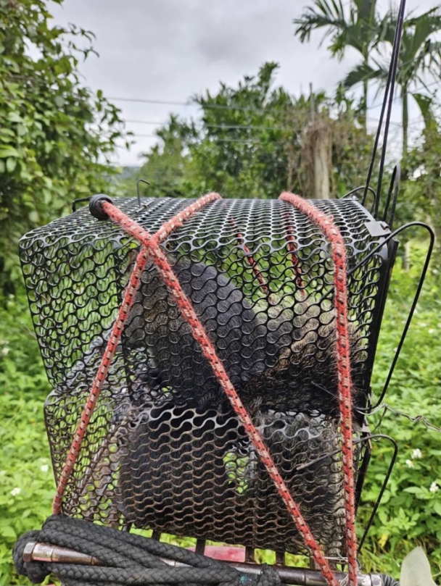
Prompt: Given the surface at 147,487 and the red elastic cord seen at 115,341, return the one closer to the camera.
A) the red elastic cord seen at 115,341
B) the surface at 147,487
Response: A

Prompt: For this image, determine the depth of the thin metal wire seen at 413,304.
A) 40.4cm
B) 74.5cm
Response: A

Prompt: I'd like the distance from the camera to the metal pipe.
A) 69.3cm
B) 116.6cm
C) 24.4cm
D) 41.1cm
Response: D

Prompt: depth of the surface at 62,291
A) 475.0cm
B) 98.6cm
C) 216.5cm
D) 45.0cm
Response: D

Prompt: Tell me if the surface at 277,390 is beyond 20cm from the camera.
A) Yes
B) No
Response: A

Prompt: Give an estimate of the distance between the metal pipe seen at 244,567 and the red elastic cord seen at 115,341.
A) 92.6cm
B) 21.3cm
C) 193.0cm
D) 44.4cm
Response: B

